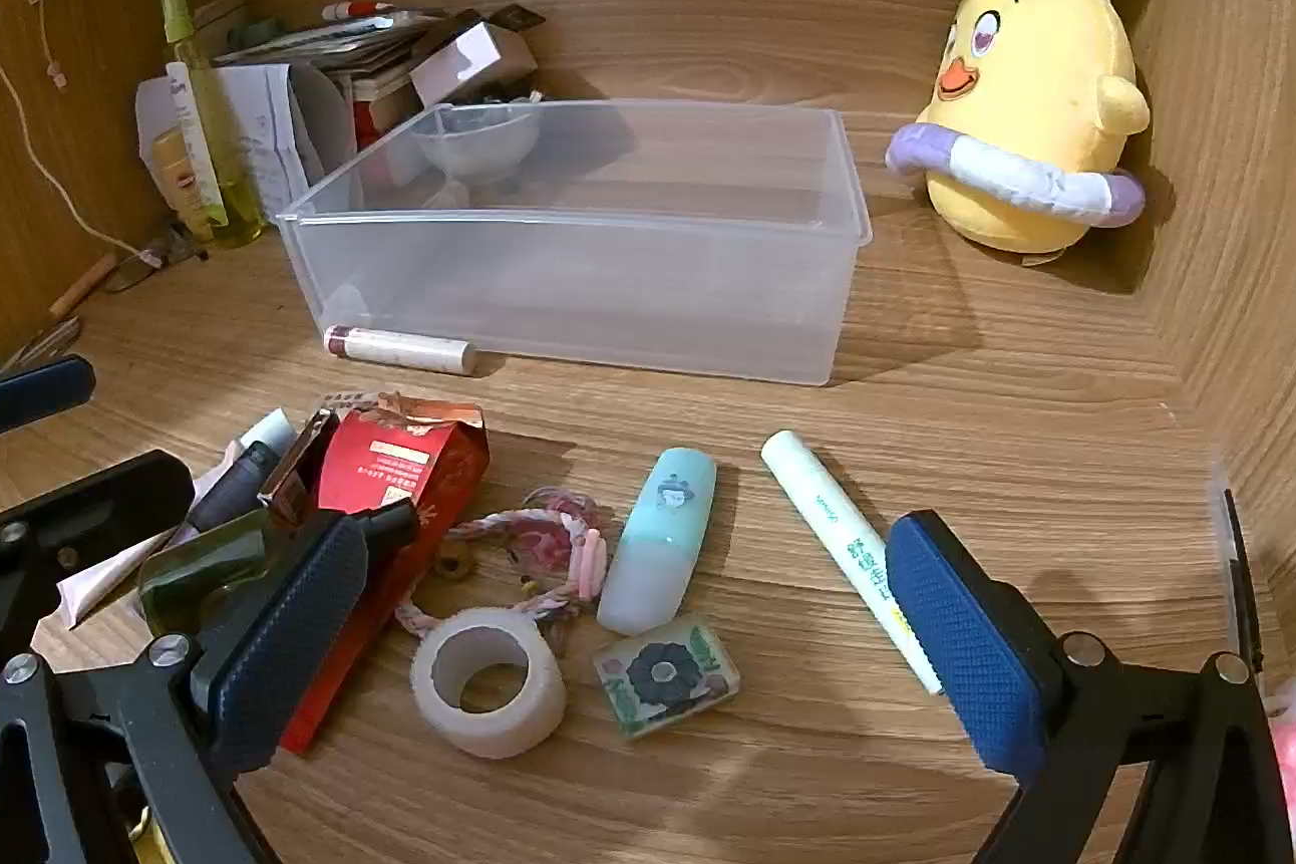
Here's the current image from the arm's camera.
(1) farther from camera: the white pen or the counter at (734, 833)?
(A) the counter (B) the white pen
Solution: B
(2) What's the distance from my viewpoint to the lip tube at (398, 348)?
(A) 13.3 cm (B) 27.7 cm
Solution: B
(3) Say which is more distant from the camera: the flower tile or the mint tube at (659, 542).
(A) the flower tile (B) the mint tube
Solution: B
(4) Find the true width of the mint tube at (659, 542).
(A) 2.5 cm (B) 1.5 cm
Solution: A
